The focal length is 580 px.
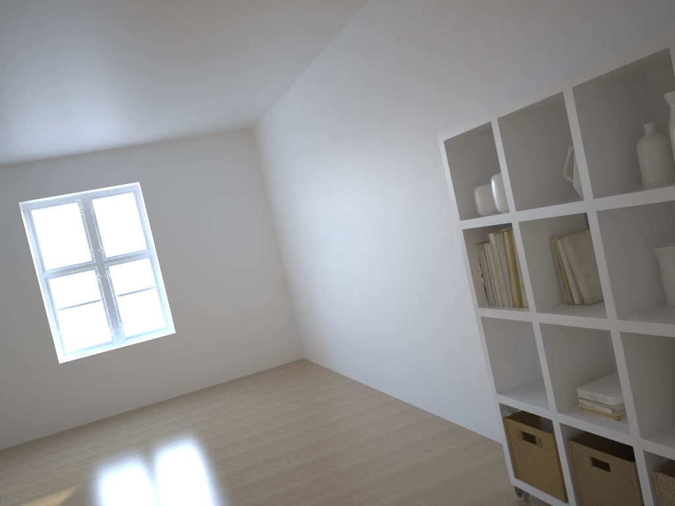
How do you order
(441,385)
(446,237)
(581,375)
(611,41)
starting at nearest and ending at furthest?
(611,41), (581,375), (446,237), (441,385)

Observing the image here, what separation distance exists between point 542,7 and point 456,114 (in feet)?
2.57

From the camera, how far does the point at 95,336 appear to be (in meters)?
6.44

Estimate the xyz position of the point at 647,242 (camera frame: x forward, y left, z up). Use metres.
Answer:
(1.99, -1.06, 0.07)

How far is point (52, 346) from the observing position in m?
6.06

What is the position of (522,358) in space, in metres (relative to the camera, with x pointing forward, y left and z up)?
(2.76, -0.87, -0.45)

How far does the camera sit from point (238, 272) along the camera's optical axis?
6.77 meters

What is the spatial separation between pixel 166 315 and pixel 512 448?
4841mm

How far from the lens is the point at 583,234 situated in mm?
2281

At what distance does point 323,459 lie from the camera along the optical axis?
377 cm

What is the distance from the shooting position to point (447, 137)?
260 cm

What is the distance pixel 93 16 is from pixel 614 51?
2509 mm

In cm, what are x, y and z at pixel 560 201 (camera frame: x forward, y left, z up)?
(234, -89, 24)

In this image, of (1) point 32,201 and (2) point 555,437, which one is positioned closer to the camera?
(2) point 555,437

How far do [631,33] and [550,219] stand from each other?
0.71 m

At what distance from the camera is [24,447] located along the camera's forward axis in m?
5.75

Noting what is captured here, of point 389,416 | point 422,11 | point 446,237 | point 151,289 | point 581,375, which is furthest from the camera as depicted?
point 151,289

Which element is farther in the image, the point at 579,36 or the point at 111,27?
the point at 111,27

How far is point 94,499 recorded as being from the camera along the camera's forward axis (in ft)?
13.0

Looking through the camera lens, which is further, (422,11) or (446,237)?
(446,237)

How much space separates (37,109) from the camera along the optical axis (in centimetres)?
437

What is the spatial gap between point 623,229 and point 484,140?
36.4 inches

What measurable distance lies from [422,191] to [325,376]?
9.41ft
